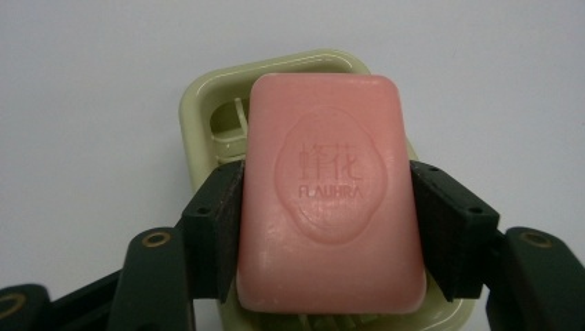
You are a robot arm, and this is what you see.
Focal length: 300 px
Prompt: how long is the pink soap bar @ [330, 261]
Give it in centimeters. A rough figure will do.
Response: 7 cm

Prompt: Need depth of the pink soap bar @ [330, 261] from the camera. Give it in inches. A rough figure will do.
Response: 3 in

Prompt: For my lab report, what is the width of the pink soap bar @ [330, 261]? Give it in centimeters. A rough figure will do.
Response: 5 cm

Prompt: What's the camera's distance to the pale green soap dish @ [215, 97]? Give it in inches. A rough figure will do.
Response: 5 in

